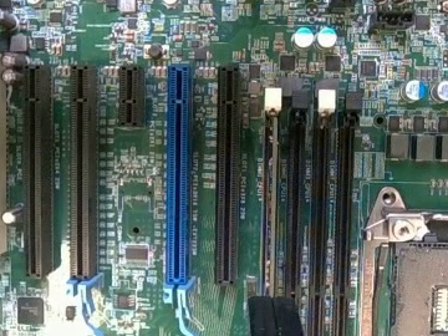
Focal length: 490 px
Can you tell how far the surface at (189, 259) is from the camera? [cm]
I'd say 21.1 cm.
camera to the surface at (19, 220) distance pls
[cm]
Maybe 21.1 cm.
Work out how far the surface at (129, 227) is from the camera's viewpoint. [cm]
21.3 cm or so.
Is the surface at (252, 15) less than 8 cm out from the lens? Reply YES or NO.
NO
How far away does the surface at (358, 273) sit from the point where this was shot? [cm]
20.6 cm.
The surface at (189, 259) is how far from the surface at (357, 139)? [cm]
I'd say 8.7 cm.
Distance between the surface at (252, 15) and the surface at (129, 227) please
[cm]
It comes to 10.4 cm.
